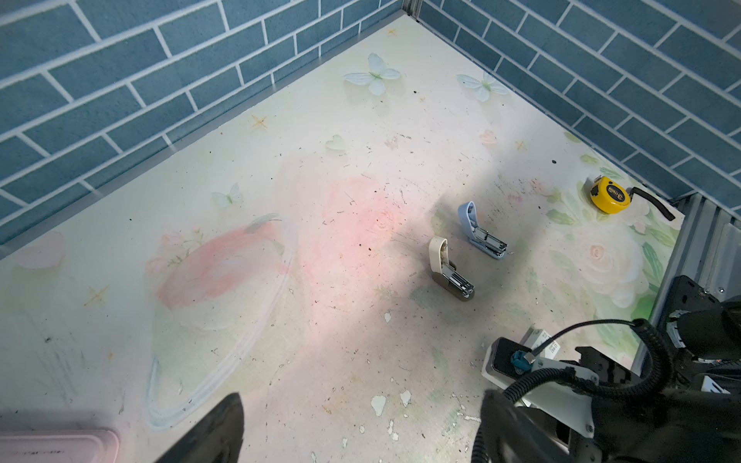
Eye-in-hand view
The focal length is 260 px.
### distance from camera to the blue stapler at pixel column 481, row 232?
40.4 cm

### How far is the pink box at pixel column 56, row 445 from where the picture was taken?
24.8 cm

### Find the gripper-frame vertical offset from the pointing axis to the pink box.
down by 17.7 cm

### Check the distance from my fingertips to the cream stapler at pixel column 445, row 268.
30.3 cm

### Looking at the image, how far left or right of the fingertips is the pink box?
left by 29.1 cm

### How far left/right must the TCP travel to sit in line with the blue stapler at pixel column 481, row 232?
right by 19.2 cm

